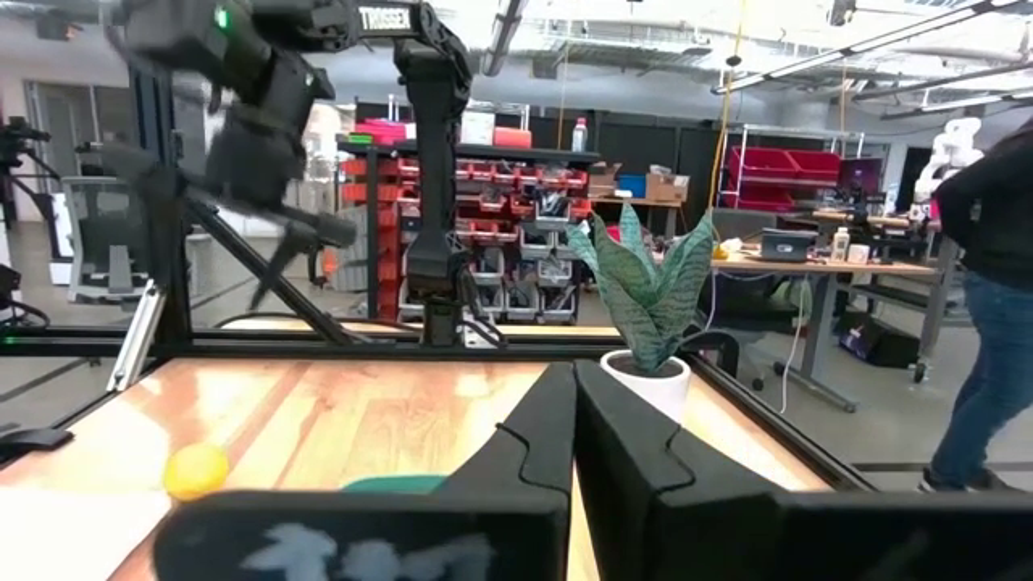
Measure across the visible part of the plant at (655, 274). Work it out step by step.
Real size ≈ 11.6 cm
Opposite edges: (603, 303), (712, 243)
Size in the image = √((712 - 603)² + (303 - 243)²) = 124 px
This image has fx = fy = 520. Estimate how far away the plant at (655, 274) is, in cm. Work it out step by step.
Distance = focal length · real size / size in the image = 520 · 11.6 / 124 = 48.6 cm
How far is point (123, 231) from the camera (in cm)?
276.3
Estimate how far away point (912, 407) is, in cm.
273.5
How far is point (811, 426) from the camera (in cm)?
247.0
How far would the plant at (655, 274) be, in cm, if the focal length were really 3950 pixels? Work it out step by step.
Distance = focal length · real size / size in the image = 3950 · 11.6 / 124 = 369.5 cm
